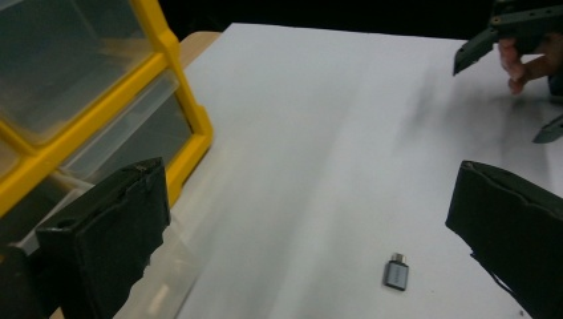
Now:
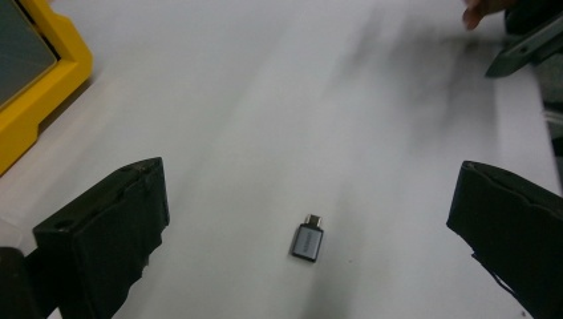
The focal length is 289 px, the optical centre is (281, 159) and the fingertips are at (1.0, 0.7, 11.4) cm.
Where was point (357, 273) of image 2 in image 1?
[439, 301]
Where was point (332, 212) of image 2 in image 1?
[414, 251]
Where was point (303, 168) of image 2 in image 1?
[384, 215]
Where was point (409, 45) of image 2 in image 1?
[462, 106]
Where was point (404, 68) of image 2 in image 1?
[459, 126]
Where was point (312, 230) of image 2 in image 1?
[399, 266]
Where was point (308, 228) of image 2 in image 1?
[396, 264]
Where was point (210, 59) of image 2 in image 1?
[298, 125]
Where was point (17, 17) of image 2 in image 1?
[177, 110]
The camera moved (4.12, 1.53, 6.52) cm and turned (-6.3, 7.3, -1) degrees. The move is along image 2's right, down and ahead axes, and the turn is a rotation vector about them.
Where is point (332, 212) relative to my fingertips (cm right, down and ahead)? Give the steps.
Match in image 1: (414, 251)
Lens distortion: small
With the camera's turn undone = (414, 251) rotated by (6.3, -7.3, 1) degrees = (367, 215)
Shift in x = 367 − 332 = 35 px
Pixels from centre = 367 − 281 = 86 px
Depth = (focal length × move right − pixels from centre × move ahead) ÷ shift = (289 × 4.12 − 86 × 6.52) ÷ 35 = (1190.68 − 560.72) ÷ 35 = 629.96 ÷ 35 = 18.0 cm
Right of the camera = (x − centre x) × depth ÷ focal length = (332 − 281) × 18.0 ÷ 289 = 3.2 cm
Down from the camera = (y − centre y) × depth ÷ focal length = (212 − 159) × 18.0 ÷ 289 = 3.3 cm
Offset = (right, down, depth) − fingertips = (3.2, 3.3, 18.0) − (1.0, 0.7, 11.4) = (2.2, 2.6, 6.6) cm
Between the fingers? no
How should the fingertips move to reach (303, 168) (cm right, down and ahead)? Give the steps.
Match in image 1: (384, 215)
Lens distortion: small
With the camera's turn undone = (384, 215) rotated by (6.3, -7.3, 1) degrees = (342, 183)
Shift in x = 342 − 303 = 39 px
Pixels from centre = 342 − 281 = 61 px
Depth = (focal length × move right − pixels from centre × move ahead) ÷ shift = (289 × 4.12 − 61 × 6.52) ÷ 39 = (1190.68 − 397.72) ÷ 39 = 792.96 ÷ 39 = 20.3 cm
Right of the camera = (x − centre x) × depth ÷ focal length = (303 − 281) × 20.3 ÷ 289 = 1.5 cm
Down from the camera = (y − centre y) × depth ÷ focal length = (168 − 159) × 20.3 ÷ 289 = 0.6 cm
Offset = (right, down, depth) − fingertips = (1.5, 0.6, 20.3) − (1.0, 0.7, 11.4) = (0.5, -0.1, 8.9) cm
Between the fingers? no
